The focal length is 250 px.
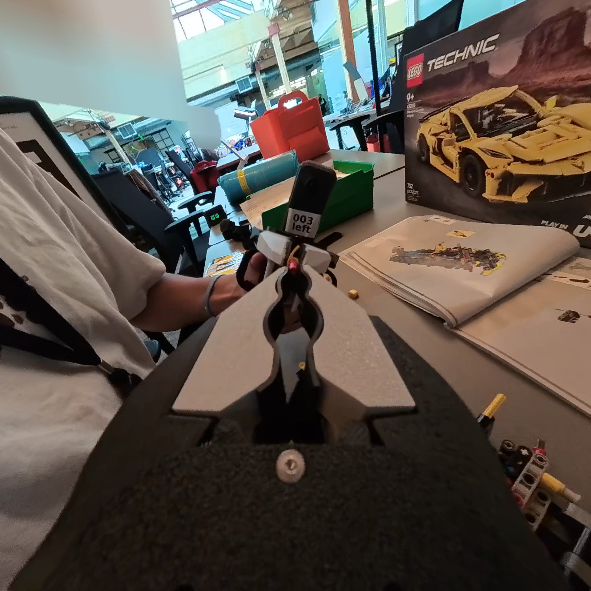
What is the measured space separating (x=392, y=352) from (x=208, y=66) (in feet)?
22.510

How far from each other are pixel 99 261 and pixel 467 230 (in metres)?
0.547

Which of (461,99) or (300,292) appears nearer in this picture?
(300,292)

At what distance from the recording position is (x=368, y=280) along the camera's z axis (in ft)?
1.319

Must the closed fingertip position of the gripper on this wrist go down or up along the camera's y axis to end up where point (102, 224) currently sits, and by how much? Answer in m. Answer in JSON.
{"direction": "up", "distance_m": 0.081}

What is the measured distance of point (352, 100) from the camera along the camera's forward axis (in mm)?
3656

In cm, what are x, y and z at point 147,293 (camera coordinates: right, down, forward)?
(-23.0, -0.3, 38.6)

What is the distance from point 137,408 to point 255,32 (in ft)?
23.436

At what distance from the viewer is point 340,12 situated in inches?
153.61

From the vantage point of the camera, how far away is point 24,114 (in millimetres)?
476

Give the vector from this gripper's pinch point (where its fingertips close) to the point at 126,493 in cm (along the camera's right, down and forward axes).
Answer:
(-3.1, 5.2, -10.6)

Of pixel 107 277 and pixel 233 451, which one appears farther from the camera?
pixel 107 277

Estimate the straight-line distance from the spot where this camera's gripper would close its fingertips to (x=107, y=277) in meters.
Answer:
0.312

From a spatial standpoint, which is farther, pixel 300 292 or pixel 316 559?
pixel 300 292

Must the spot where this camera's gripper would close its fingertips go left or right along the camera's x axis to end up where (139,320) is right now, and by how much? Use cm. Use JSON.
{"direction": "left", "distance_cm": 24.3}

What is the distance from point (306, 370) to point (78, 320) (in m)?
0.217

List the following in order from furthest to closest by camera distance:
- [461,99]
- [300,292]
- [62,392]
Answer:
[461,99]
[62,392]
[300,292]

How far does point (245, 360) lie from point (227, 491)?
3.5 centimetres

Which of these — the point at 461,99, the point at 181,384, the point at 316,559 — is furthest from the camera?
the point at 461,99

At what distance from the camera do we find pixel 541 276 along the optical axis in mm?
296

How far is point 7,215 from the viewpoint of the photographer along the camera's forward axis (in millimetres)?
195

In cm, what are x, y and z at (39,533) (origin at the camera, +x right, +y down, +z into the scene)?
(-14.5, 13.4, 14.0)

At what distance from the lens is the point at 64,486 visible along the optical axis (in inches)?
6.24

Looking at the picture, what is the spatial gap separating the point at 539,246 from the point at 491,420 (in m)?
0.252

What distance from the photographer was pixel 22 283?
184 mm

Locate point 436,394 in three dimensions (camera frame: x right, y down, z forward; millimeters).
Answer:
(38, 27, 68)

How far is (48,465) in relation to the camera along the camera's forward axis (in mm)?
152
